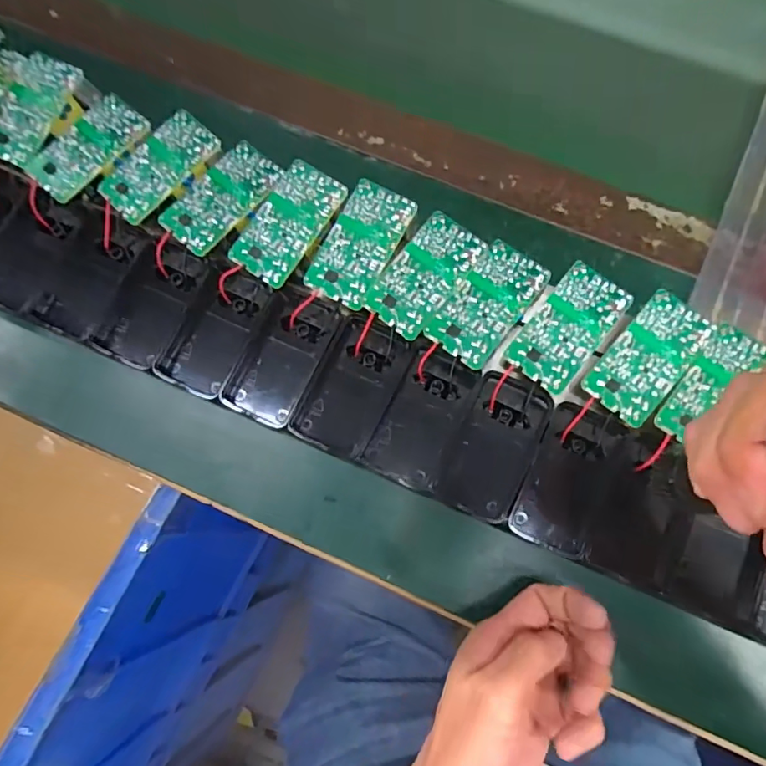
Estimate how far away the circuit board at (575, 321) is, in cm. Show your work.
Endpoints: (604, 277), (528, 378)
True size ~ 7.3 cm
Size in the image = sqrt((604 - 528)**2 + (378 - 277)**2) = 126 px
Focal length ~ 510 px
Distance from the camera = focal length * true size / size in the image = 510 * 7.3 / 126 = 29.5 cm
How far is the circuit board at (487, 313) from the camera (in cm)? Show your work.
Endpoints: (525, 255), (448, 353)
True size ~ 7.3 cm
Size in the image = sqrt((525 - 448)**2 + (353 - 255)**2) = 125 px
Distance from the camera = focal length * true size / size in the image = 510 * 7.3 / 125 = 29.8 cm
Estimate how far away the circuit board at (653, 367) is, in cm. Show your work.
Endpoints: (687, 306), (607, 409)
True size ~ 7.4 cm
Size in the image = sqrt((687 - 607)**2 + (409 - 306)**2) = 130 px
Distance from the camera = focal length * true size / size in the image = 510 * 7.4 / 130 = 29.0 cm
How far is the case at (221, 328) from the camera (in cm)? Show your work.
Endpoints: (252, 276), (182, 389)
True size ~ 8.1 cm
Size in the image = sqrt((252 - 182)**2 + (389 - 276)**2) = 133 px
Distance from the camera = focal length * true size / size in the image = 510 * 8.1 / 133 = 31.1 cm
